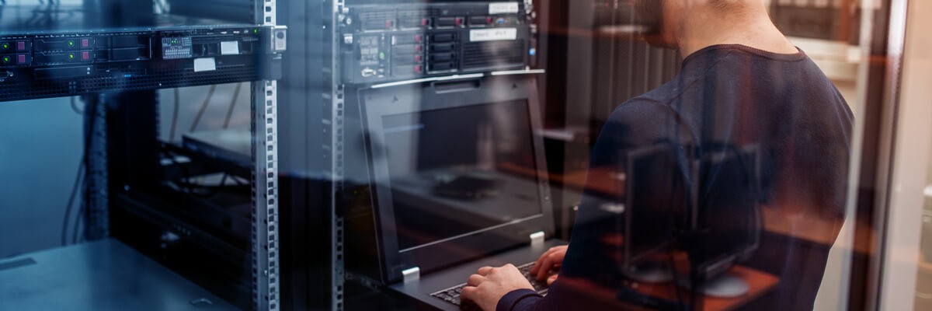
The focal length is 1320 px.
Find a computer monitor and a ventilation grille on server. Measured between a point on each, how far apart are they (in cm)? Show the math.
Computer monitor: at (455, 170), depth: about 247.4 cm
Ventilation grille on server: at (493, 54), depth: about 247.3 cm
Difference in the image plane: about 22.8 cm
Depth difference = 247.4 - 247.3 = 0.1 cm
Distance = sqrt(difference in the image plane^2 + depth difference^2) = sqrt(22.8^2 + 0.1^2) = 22.8 cm
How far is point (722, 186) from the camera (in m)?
1.836
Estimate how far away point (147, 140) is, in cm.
261.6
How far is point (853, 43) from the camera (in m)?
2.760
